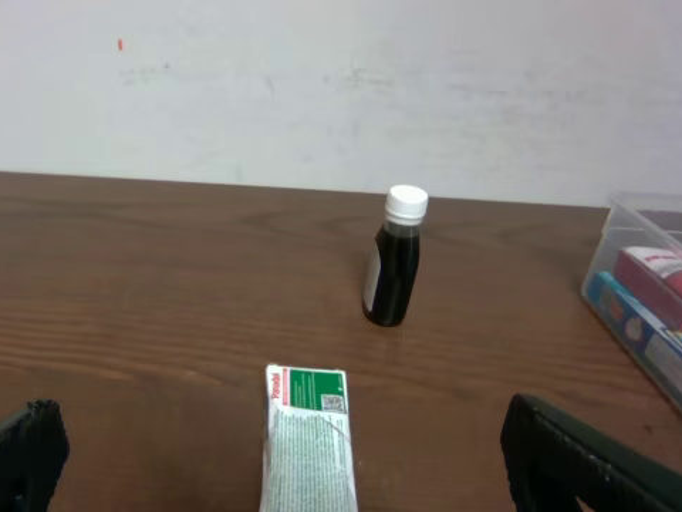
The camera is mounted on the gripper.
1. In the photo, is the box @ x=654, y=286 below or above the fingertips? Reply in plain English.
The box @ x=654, y=286 appears above the fingertips in the photo.
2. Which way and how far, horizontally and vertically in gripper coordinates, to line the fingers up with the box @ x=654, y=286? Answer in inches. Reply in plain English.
In the end effector's frame, pointing the fingers straight at the box @ x=654, y=286 calls for a shift of 11.9 inches to the right and 4.3 inches down.
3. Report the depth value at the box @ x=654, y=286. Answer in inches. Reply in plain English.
From the viewpoint of this photo, the box @ x=654, y=286 is 14.3 inches away.
